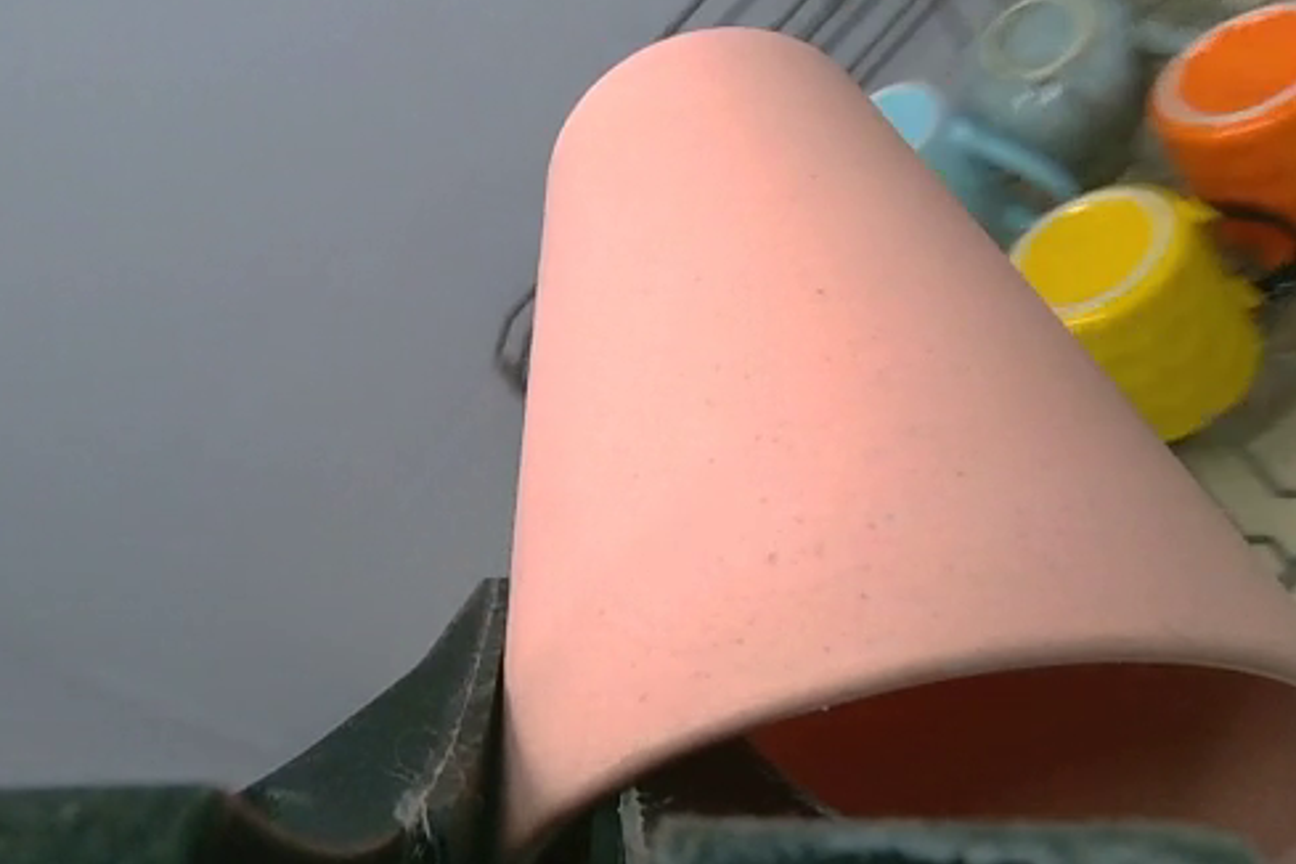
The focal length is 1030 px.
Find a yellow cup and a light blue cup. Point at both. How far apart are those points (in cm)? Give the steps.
Yellow cup: pixel (1122, 258), depth ≈ 42.6 cm
Light blue cup: pixel (1005, 184), depth ≈ 53.8 cm
Gap in the image plane ≈ 5.8 cm
Depth gap = 53.8 - 42.6 = 11.2 cm
Straight-line distance = √(gap in the image plane² + depth gap²) = √(5.8² + 11.2²) = 12.6 cm
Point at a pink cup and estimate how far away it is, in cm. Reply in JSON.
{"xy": [852, 523], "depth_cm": 8.6}
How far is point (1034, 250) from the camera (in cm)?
46.0
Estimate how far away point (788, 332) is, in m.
0.107
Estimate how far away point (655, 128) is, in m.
0.157
